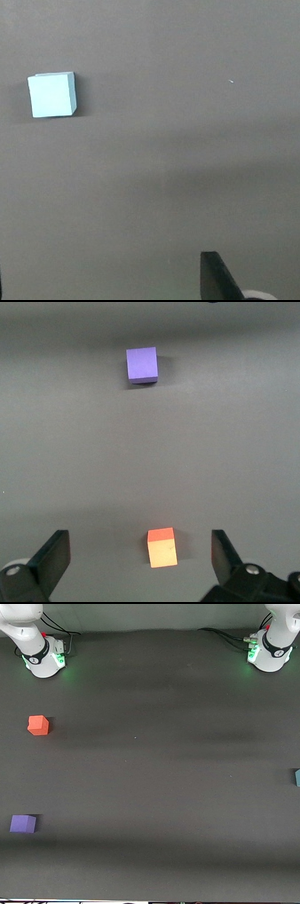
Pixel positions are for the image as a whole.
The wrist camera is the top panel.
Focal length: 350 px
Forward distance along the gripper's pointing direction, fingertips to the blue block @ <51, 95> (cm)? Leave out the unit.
34.9
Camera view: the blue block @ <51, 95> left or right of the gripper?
left
